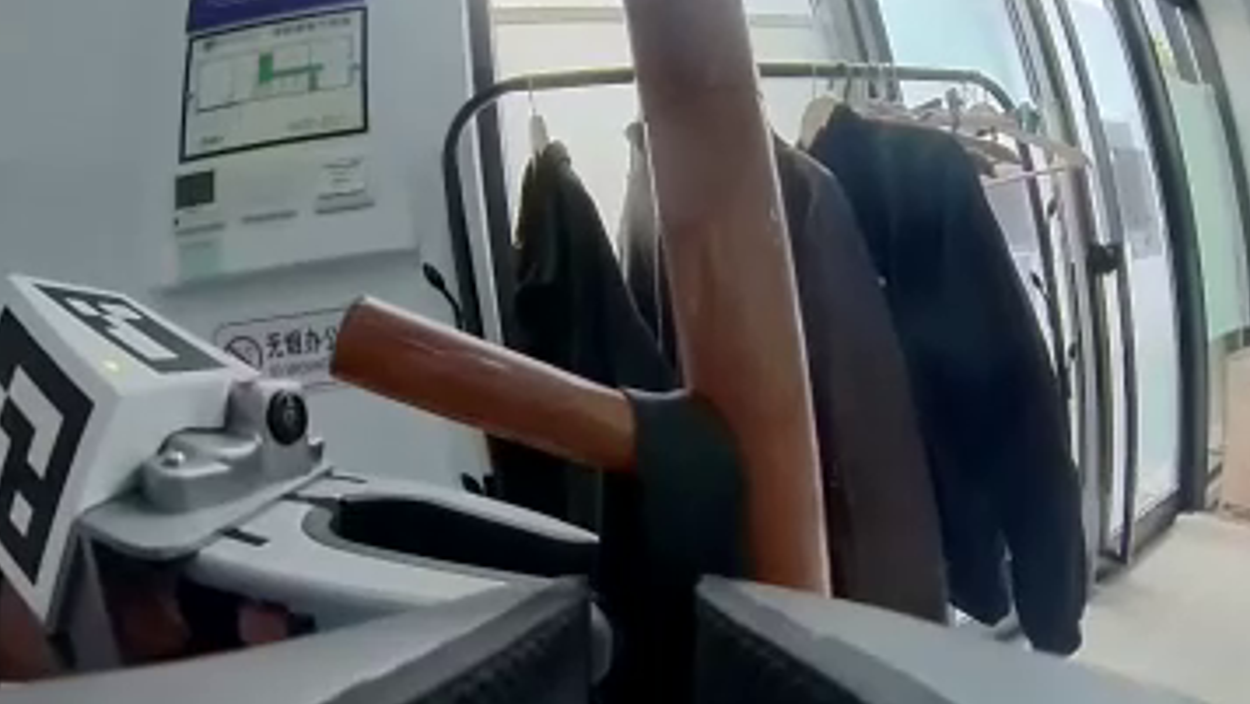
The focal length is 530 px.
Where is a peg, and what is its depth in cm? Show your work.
Location: (467, 373)
Endpoints: (474, 428), (503, 349)
Size in the image = sqrt((503 - 474)^2 + (428 - 349)^2) = 84 px
Actual size: about 1.7 cm
Depth = focal length * actual size / size in the image = 530 * 1.7 / 84 = 10.7 cm
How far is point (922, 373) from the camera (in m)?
0.574
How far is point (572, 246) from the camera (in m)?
0.518
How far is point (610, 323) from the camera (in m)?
0.478
